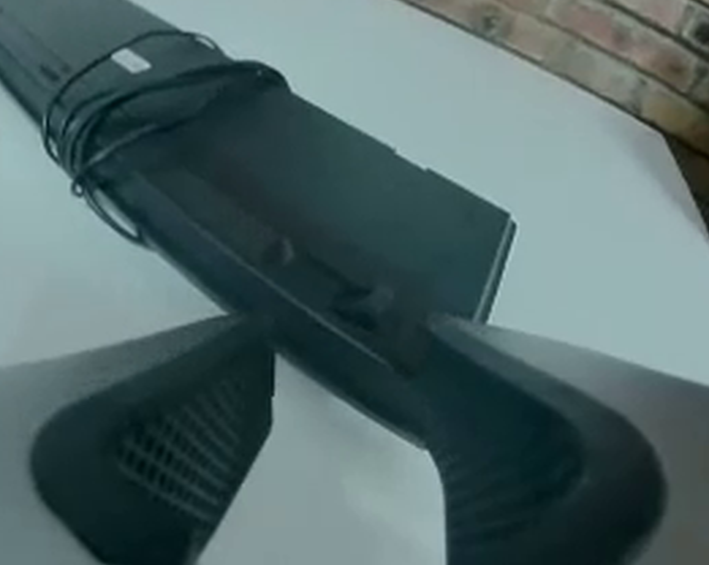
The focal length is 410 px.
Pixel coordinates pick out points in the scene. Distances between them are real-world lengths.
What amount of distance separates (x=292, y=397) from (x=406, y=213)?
0.080 metres

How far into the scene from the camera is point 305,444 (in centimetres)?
14.2

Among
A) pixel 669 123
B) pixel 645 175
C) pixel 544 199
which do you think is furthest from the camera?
pixel 669 123

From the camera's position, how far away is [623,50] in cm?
41.8

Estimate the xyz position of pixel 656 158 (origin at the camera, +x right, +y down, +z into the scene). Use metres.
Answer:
(0.338, -0.112, 0.389)

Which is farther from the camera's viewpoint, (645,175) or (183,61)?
(645,175)

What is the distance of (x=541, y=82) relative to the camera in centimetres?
43.5

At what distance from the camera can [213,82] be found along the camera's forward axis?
0.596ft

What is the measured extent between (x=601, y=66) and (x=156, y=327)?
57.5cm

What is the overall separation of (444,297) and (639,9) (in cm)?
51.2

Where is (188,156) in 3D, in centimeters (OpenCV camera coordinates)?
(-6.5, -4.6, 14.9)

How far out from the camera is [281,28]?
318mm

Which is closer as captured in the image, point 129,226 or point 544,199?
point 129,226

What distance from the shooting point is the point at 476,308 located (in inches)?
6.08

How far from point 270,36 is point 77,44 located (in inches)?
6.83

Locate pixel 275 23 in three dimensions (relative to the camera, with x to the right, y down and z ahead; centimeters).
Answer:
(-7.5, -23.2, 32.1)

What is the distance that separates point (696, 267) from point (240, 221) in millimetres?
323

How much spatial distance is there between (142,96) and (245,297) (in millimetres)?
106

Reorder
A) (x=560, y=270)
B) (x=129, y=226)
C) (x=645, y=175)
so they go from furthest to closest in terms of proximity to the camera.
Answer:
1. (x=645, y=175)
2. (x=560, y=270)
3. (x=129, y=226)

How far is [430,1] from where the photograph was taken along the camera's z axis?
47.6 centimetres

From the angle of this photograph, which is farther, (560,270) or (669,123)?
(669,123)

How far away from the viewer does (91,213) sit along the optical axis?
0.160 meters

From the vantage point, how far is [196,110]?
167mm
